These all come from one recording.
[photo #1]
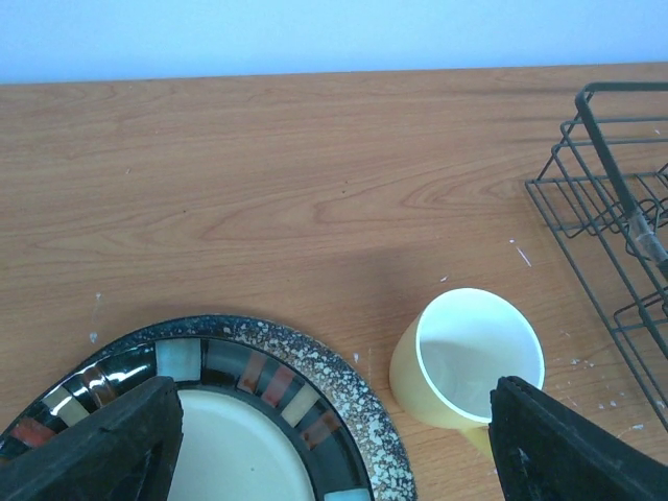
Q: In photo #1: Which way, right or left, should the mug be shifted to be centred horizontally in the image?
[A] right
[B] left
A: B
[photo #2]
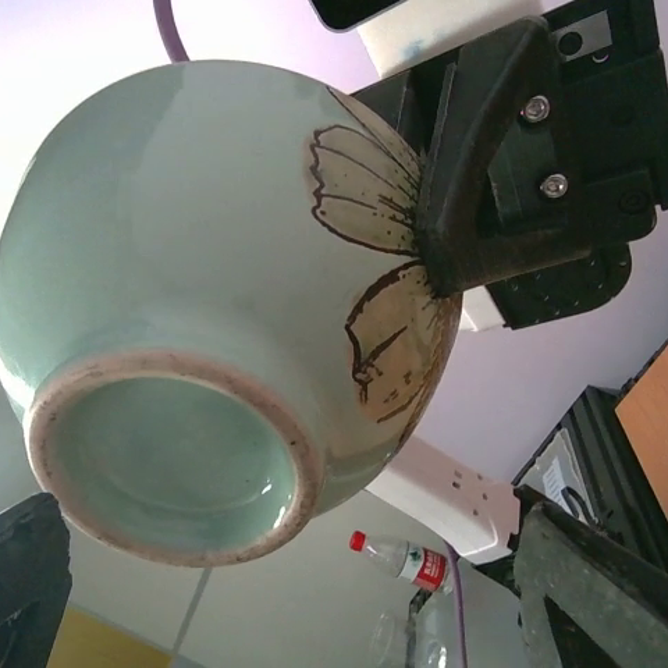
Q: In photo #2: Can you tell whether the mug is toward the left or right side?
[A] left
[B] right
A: A
